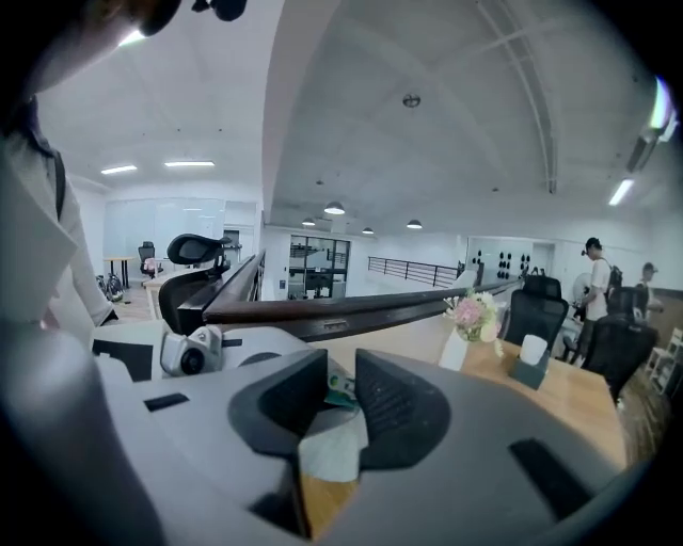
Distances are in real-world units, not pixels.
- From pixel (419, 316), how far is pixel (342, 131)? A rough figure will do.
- 3.6 m
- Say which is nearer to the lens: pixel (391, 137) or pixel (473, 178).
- pixel (391, 137)
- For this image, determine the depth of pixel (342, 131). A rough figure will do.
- 2.6 m
